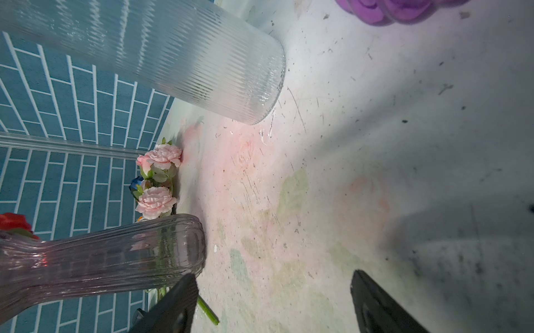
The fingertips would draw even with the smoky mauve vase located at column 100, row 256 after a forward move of 10.7cm.
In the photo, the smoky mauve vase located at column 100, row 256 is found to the left of the gripper.
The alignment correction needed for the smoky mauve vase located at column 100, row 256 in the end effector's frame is 22.0cm to the left and 11.3cm down.
